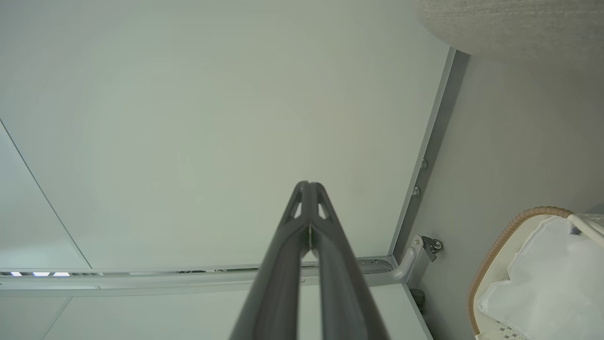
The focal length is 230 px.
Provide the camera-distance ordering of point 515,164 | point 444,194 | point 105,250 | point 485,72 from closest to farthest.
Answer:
point 515,164 → point 485,72 → point 444,194 → point 105,250

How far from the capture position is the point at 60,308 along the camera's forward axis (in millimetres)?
704

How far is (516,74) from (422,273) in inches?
26.70

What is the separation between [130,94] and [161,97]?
0.07 meters

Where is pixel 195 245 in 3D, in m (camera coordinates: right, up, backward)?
(-0.385, -0.274, -0.830)

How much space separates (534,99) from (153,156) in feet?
3.00

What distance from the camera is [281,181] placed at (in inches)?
28.60

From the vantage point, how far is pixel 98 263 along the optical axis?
0.84 metres

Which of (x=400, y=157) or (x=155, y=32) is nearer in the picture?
(x=155, y=32)

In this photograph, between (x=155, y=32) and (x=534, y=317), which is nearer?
(x=534, y=317)

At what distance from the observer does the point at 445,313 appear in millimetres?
701

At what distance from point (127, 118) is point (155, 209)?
304 mm

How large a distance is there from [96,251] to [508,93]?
1331 millimetres

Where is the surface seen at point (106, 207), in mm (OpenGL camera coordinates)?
(-625, -121, -721)

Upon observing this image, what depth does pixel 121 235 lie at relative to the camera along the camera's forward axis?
78.3 cm

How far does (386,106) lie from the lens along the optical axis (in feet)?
2.08

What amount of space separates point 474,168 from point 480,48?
0.46 m

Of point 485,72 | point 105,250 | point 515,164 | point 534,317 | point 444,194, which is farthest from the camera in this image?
point 105,250

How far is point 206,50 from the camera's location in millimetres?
536

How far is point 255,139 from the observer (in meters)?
0.65

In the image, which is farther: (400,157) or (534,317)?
(400,157)

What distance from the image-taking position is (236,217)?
0.78m

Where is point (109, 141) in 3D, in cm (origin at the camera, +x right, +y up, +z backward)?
(-52.7, 7.7, -61.6)
